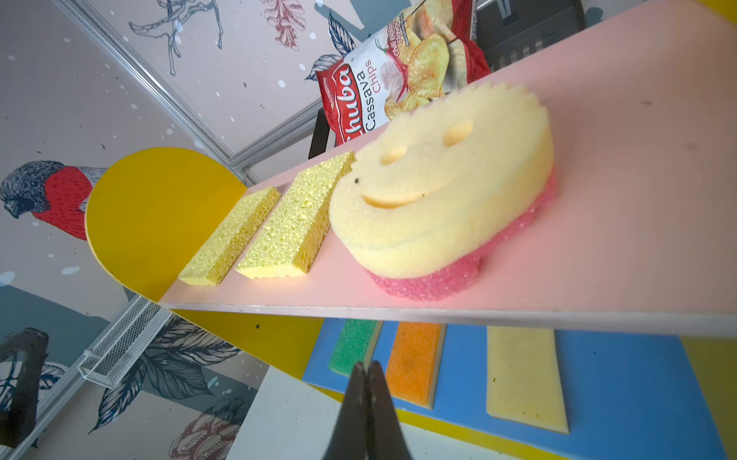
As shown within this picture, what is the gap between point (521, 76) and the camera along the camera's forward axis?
0.619 feet

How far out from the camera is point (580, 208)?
10.2 centimetres

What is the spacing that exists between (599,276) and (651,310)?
0.047ft

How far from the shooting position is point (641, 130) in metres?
0.109

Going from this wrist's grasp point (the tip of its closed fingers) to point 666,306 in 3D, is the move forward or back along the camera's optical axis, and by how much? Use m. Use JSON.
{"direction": "back", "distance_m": 0.023}

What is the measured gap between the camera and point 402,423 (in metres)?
0.464

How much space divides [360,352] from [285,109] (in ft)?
1.723

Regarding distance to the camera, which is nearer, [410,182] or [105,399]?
[410,182]

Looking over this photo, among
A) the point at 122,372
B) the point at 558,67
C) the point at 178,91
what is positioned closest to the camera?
the point at 558,67

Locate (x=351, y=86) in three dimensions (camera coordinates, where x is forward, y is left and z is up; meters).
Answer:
(0.412, 0.026, 0.208)

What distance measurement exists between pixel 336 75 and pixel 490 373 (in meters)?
0.453

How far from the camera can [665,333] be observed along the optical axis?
0.248 feet

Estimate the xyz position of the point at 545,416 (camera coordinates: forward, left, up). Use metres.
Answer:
(0.248, -0.171, -0.172)

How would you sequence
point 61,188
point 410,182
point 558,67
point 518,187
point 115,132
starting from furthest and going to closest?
point 115,132 → point 61,188 → point 558,67 → point 410,182 → point 518,187

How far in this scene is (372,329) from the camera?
0.427 meters

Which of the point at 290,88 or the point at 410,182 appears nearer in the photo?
the point at 410,182

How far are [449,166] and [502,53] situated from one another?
354 mm

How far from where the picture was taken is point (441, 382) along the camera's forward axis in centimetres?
33.7

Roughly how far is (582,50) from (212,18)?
2.088 feet

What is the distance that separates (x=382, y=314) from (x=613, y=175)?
0.112 m

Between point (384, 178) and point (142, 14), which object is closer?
point (384, 178)

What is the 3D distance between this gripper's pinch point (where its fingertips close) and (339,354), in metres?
0.371

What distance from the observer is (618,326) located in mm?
80

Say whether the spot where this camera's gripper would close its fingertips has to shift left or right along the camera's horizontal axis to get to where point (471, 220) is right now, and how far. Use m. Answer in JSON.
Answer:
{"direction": "right", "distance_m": 0.034}

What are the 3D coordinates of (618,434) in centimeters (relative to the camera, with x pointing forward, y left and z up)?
(23.0, -22.4, -17.4)

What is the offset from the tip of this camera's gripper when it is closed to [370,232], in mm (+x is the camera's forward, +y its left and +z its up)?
(6, -2, 48)

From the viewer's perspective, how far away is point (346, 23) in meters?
0.450
